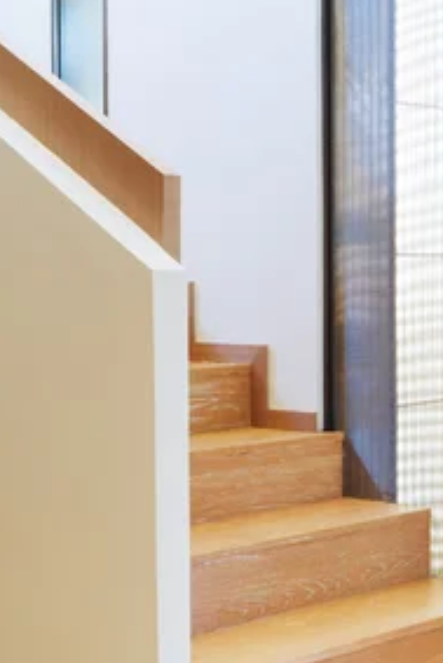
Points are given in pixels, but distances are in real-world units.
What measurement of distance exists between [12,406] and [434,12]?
1.51 metres

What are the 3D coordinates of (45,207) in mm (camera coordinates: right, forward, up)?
(-291, 2426, 206)

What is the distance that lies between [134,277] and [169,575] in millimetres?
461

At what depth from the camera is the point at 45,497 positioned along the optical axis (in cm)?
244

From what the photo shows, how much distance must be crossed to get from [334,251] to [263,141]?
359mm

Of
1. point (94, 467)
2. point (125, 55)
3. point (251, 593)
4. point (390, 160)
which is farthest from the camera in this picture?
point (125, 55)

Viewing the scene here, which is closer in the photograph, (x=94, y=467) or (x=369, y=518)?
(x=94, y=467)

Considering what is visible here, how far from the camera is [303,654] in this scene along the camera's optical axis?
2.69 metres

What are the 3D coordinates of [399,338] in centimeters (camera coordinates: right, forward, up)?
(42, 349, -2)

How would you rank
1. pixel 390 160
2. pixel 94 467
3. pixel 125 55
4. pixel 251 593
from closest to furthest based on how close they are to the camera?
pixel 94 467
pixel 251 593
pixel 390 160
pixel 125 55

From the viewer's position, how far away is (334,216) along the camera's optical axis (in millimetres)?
3632

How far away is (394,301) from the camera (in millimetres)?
3497

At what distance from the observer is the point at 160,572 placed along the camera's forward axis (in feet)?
7.38

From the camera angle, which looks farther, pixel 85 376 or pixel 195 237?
pixel 195 237

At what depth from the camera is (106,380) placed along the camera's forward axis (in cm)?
233

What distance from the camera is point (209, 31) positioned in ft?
12.9

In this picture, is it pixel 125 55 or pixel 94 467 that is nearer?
pixel 94 467

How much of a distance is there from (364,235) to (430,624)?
3.32 feet

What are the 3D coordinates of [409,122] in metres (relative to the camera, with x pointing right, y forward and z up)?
(0.44, 3.47, 0.49)

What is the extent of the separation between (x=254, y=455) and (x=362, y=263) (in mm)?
546

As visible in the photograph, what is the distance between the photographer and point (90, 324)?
2359 millimetres

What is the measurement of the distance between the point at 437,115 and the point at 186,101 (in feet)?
2.76

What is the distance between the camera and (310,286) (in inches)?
144
